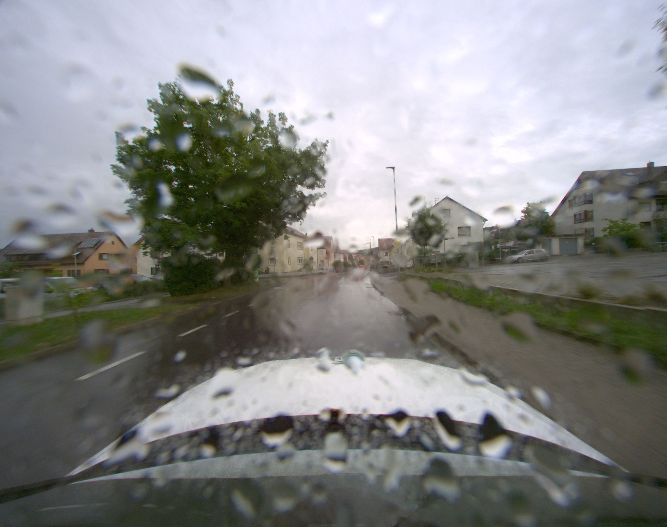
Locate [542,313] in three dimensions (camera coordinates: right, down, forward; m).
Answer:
(4.24, 1.05, 5.18)

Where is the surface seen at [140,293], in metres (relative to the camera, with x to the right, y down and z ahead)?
(-12.50, 1.98, 15.78)

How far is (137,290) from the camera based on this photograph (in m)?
15.5

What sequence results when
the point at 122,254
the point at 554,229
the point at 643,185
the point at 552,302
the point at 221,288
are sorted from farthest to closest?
the point at 554,229, the point at 122,254, the point at 643,185, the point at 221,288, the point at 552,302

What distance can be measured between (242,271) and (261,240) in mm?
2497

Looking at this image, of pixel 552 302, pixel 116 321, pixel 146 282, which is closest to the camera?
pixel 552 302

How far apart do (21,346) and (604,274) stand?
16038 millimetres

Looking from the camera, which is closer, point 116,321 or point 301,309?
point 116,321

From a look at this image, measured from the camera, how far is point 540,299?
5.41 meters

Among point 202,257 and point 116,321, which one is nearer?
point 116,321

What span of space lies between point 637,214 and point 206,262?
169 ft

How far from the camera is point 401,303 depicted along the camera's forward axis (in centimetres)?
926

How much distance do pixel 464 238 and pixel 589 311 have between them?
3505cm

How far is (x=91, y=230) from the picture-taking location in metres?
43.5

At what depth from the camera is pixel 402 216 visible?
1761 cm

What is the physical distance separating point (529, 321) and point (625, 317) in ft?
5.14

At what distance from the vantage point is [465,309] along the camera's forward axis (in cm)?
707

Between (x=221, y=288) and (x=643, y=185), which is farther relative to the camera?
(x=643, y=185)

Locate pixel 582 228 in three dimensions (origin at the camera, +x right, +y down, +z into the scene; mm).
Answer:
(38802, -5236, 39648)

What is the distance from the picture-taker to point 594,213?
1508 inches

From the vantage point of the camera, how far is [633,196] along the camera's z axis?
32.9 m

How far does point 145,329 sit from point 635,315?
9695 millimetres

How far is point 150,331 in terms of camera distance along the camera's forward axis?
6.58 meters
